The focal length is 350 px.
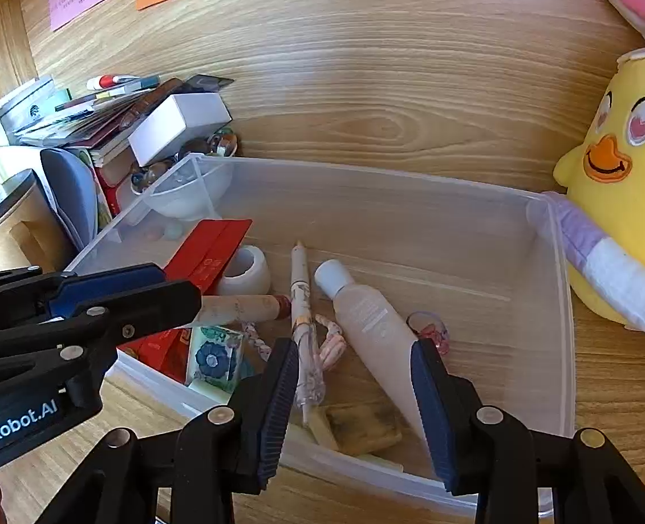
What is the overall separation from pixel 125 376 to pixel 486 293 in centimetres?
24.9

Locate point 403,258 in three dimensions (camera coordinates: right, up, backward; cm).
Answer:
(5.5, 0.2, -23.6)

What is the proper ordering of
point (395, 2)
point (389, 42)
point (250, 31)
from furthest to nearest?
point (250, 31) > point (389, 42) > point (395, 2)

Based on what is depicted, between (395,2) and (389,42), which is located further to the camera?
(389,42)

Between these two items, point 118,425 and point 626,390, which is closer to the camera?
point 626,390

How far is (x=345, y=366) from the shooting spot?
0.19 metres

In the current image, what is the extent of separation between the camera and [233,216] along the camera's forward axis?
27.7cm

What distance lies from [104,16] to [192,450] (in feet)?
1.43

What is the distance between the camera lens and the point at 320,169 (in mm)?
212

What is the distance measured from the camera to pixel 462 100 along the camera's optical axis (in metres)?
0.24

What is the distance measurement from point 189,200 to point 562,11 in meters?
0.32

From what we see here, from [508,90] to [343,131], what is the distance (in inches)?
5.76

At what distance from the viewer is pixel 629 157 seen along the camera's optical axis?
0.396 feet

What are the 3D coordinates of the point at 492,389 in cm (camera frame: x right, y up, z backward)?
(9.0, -6.9, -16.4)

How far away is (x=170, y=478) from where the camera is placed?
0.06 meters

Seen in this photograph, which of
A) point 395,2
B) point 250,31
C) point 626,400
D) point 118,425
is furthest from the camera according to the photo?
point 250,31

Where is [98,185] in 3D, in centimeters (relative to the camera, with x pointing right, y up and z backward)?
(-21.7, 7.3, -28.5)

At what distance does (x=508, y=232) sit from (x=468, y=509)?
6.06 inches

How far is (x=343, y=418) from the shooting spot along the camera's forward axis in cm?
15.0

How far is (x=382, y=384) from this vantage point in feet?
0.56

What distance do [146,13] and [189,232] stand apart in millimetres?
241

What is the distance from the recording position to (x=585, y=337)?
0.17 m

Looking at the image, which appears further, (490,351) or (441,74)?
(441,74)
